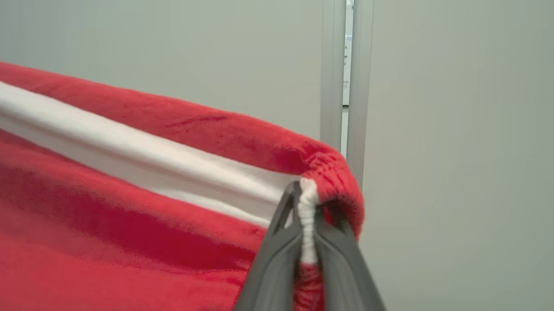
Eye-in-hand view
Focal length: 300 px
Checking: how far is the surface at (485, 18) from my camera right now? Answer in a sentence. The estimated depth of the surface at (485, 18) from the camera is 380 mm.
What's the camera depth reading for the surface at (413, 38)? Answer in a sentence. From the viewpoint of this photo, the surface at (413, 38) is 410 mm away.
Which lies at the greater depth: the surface at (195, 23) or the surface at (444, 105)? Answer in a sentence. Comparing the surface at (195, 23) with the surface at (444, 105), the object at greater depth is the surface at (195, 23).
What's the depth to the surface at (550, 225)? Answer in a sentence. Seen from the camera, the surface at (550, 225) lies at a depth of 399 mm.
Compute the norm of the vector from the surface at (444, 105) to the surface at (550, 225). Answer in a sentence. The distance from the surface at (444, 105) to the surface at (550, 225) is 241 mm.
Check whether the distance from the camera to the surface at (495, 171) is below 200 mm. (yes/no) no
